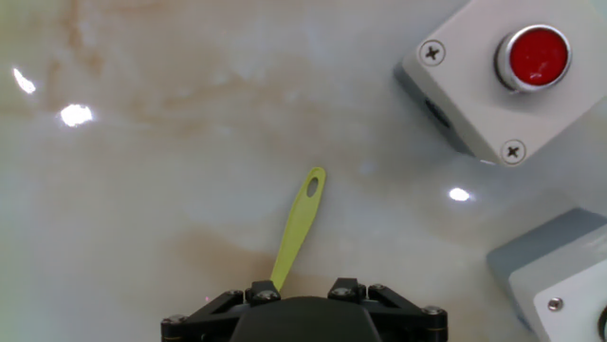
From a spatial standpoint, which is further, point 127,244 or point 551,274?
point 127,244

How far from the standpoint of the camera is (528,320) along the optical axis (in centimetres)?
24.5

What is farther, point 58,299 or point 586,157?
point 58,299

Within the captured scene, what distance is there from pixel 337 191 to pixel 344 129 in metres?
0.04

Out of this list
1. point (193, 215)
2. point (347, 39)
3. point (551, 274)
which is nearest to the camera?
point (551, 274)

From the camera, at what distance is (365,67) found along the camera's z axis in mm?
280

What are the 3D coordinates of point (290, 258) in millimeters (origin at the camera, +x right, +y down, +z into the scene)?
(-11, 56, 294)

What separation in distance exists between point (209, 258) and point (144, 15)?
17.0 centimetres

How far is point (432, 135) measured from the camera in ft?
0.93

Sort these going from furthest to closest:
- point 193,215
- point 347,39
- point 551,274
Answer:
point 193,215 > point 347,39 > point 551,274

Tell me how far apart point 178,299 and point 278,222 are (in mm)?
92

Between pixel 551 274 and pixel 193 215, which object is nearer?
pixel 551 274

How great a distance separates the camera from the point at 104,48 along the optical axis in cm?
28.9

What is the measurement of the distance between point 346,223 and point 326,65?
0.352ft

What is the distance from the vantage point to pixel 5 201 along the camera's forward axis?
12.09 inches

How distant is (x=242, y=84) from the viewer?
28.6cm

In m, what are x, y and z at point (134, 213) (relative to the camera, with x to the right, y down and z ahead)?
(-0.122, 0.025, 0.303)

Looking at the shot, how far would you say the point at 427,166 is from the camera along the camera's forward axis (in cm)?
28.6

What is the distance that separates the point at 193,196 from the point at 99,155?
0.07 metres

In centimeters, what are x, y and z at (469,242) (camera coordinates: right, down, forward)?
(11.0, 4.4, 29.2)

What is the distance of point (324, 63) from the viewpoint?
28.1 cm

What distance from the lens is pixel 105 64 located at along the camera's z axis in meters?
0.29

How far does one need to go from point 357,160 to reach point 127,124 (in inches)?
6.25
